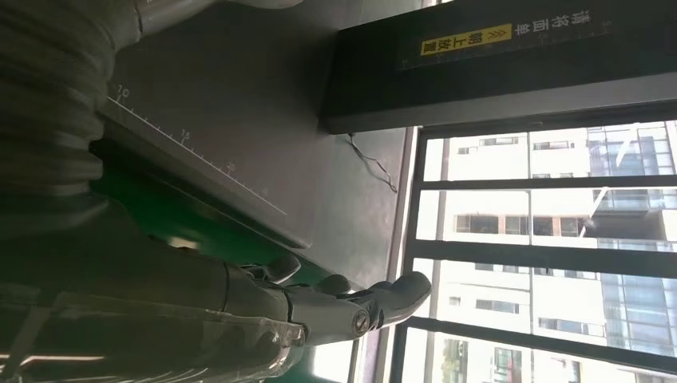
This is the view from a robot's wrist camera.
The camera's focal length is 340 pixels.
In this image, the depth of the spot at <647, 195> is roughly 54 in.
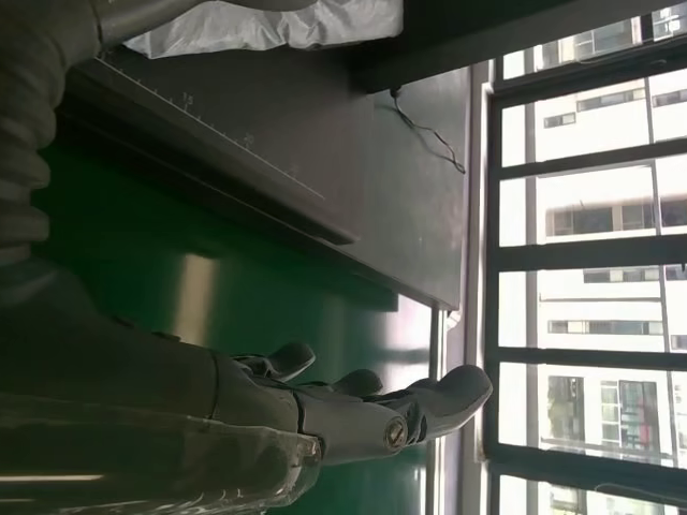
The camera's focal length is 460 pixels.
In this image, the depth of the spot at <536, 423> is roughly 59 in.
